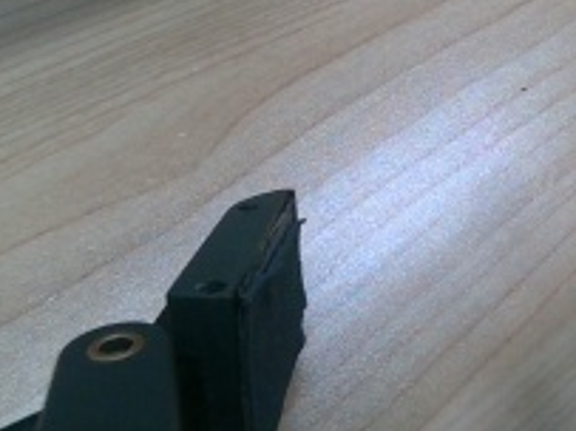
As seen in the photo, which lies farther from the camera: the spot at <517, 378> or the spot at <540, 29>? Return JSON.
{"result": "spot at <540, 29>"}
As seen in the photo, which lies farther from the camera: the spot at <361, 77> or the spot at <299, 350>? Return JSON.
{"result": "spot at <361, 77>"}
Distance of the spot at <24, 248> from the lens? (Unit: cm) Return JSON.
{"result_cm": 12.1}
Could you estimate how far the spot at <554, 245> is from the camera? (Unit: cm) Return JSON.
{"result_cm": 12.3}
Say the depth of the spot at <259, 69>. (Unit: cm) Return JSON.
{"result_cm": 13.9}
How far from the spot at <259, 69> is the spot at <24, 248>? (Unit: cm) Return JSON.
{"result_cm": 5.8}
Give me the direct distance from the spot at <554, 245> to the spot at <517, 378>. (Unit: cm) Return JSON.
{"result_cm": 3.1}
